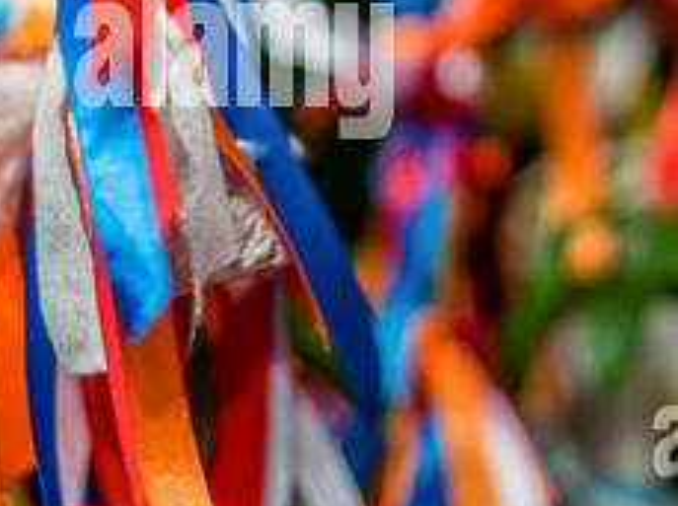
The 3D distance between the white ribbon near (63, 235) and the blue ribbon near (285, 179) comes to 3.7 inches.
